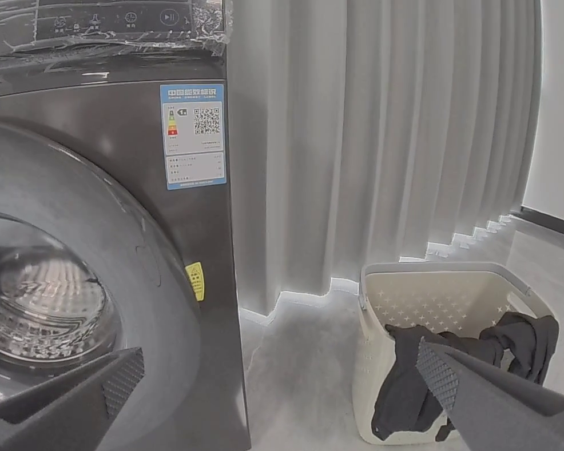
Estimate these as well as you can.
What distance separates the round door at (x=11, y=300) from the camera? 34.7 cm.
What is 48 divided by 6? 8
quick q: the blue-and-white label sticker at (x=196, y=134) under 70 cm from the cam? Reply YES or NO. YES.
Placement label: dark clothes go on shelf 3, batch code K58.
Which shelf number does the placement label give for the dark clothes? Shelf 3
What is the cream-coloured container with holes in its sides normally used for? Holding laundry
depth of pixel (x=250, y=48) 68.0 cm.
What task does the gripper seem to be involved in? It seems to be handling dark clothes in a basket next to a washing machine.
Pixel (x=211, y=331): more than 20 cm from the lens or not? Reply YES or NO. YES.
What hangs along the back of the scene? A long grey curtain
